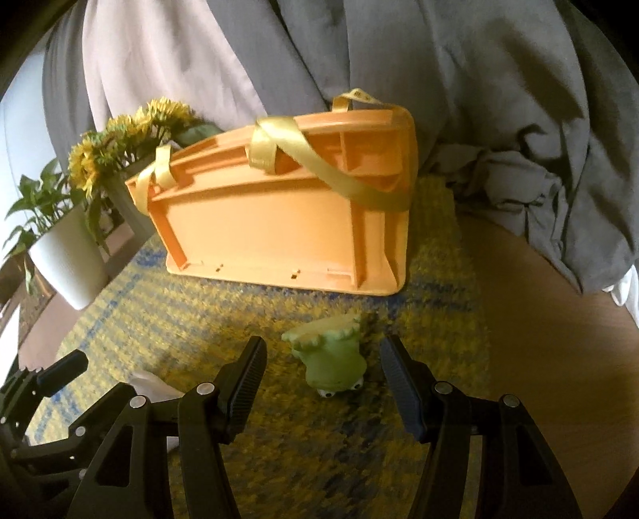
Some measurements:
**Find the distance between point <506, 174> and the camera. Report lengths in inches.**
about 9.7 in

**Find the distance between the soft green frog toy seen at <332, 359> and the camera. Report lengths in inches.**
about 5.7 in

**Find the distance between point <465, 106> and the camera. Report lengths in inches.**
about 10.5 in

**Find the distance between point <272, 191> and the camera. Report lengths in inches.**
about 6.9 in

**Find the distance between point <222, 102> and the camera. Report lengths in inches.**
about 14.0 in

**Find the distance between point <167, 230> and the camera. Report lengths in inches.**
about 9.4 in

